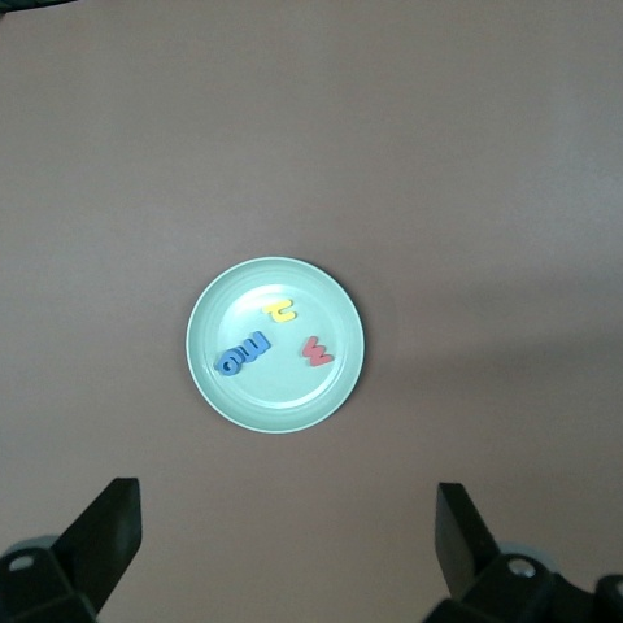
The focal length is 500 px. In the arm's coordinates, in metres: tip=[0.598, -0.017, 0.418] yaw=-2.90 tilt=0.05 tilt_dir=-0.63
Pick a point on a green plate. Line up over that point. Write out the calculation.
Green plate: at (261, 366)
Going straight down, the gripper lands at: (324, 351)
Error right in the picture ≈ -0.074 m
Error up in the picture ≈ -0.017 m
Picture right, in the arm's axes = (cos(yaw), sin(yaw)) = (cos(-2.90), sin(-2.90)) = (-0.971, -0.239)
Picture up, in the arm's axes = (-sin(yaw), cos(yaw)) = (0.239, -0.971)
Move = error right × picture right + error up × picture up = -0.074 × (-0.971, -0.239) + (-0.017) × (0.239, -0.971) = (0.068, 0.034) m
Goal = tip + move = (0.598, -0.017) + (0.068, 0.034) = (0.666, 0.017) m
Distance to move = √(0.068² + 0.034²) = 0.076 m
Lined up before the move (within 0.02 m)? 0.076 ≥ 0.02, so no
